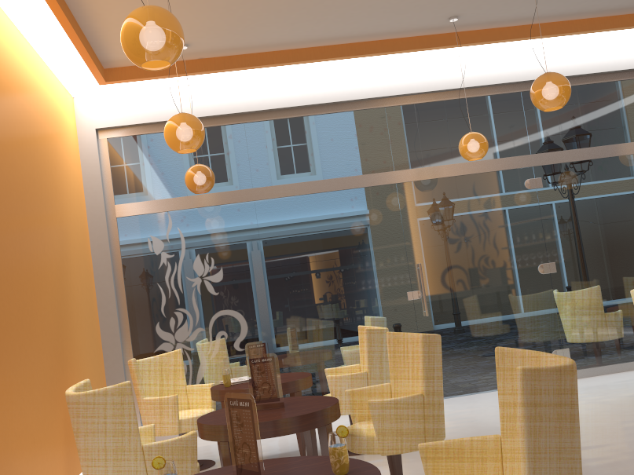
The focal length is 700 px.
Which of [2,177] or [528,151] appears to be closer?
[2,177]

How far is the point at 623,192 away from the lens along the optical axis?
832 cm

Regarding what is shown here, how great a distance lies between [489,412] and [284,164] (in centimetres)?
345

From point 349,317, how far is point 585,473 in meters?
3.74

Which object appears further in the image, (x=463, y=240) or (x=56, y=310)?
(x=463, y=240)

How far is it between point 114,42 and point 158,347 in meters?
3.21

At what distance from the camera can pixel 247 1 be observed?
6210 millimetres

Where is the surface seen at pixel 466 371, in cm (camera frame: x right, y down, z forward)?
(169, 152, 791)

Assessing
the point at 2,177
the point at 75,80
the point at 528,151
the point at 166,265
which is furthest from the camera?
the point at 528,151

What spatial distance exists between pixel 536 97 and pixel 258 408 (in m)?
3.13

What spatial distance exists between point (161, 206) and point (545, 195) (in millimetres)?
4429

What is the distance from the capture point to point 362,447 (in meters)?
4.15

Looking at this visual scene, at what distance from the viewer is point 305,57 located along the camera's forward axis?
24.7 feet

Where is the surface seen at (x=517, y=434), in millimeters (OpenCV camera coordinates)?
(770, 759, 2685)

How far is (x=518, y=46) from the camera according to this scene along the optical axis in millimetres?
8167

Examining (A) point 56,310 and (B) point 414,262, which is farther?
(B) point 414,262

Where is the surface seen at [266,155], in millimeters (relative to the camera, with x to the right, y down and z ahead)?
(-572, -935, 7921)

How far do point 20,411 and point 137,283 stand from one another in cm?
313

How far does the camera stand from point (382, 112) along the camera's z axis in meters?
8.11

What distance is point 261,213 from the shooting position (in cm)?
785

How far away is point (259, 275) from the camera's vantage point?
7.77 m

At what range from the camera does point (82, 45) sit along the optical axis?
627cm

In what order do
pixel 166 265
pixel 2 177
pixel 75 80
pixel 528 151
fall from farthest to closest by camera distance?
pixel 528 151
pixel 166 265
pixel 75 80
pixel 2 177
